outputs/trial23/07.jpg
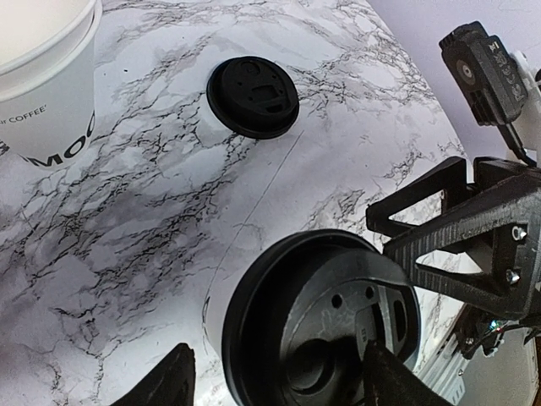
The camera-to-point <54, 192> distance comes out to 16.1 cm.
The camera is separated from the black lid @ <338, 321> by 8.9 cm.
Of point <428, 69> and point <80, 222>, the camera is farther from point <428, 69>.
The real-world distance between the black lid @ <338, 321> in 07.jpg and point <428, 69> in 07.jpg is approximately 54.1 cm.
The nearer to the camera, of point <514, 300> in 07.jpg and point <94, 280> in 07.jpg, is point <514, 300> in 07.jpg.
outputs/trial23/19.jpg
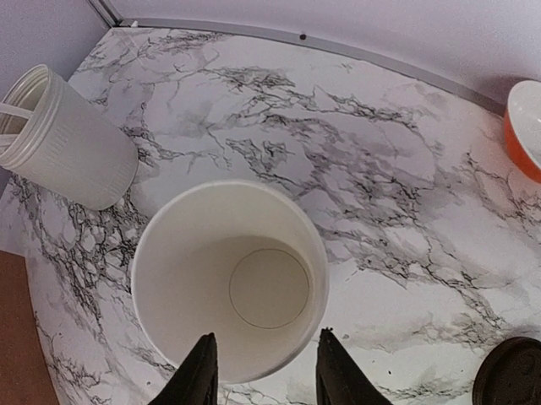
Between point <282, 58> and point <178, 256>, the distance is 28.4 cm.
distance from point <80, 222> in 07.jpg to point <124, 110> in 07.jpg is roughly 9.4 cm
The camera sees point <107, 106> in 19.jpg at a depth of 38.2 cm.
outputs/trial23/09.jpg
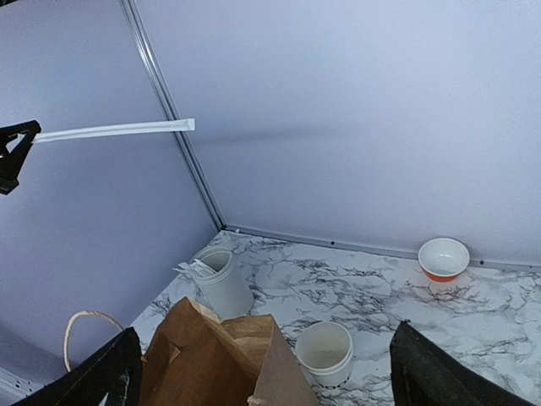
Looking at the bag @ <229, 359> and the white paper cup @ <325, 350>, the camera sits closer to the bag.
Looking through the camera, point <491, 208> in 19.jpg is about 22.5 cm away.
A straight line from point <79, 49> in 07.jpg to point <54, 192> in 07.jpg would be 11.9 cm long.
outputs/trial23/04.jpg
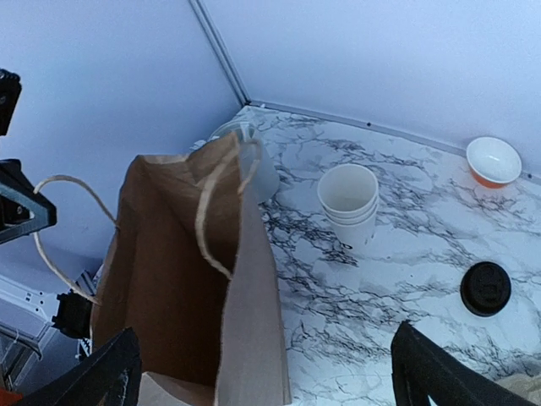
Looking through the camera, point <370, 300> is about 43.1 cm away.
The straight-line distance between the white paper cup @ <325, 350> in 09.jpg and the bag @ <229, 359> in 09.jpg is 16.5 cm.
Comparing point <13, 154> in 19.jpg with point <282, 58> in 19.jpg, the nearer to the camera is point <13, 154> in 19.jpg.
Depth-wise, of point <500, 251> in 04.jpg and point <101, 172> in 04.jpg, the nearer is point <500, 251> in 04.jpg.
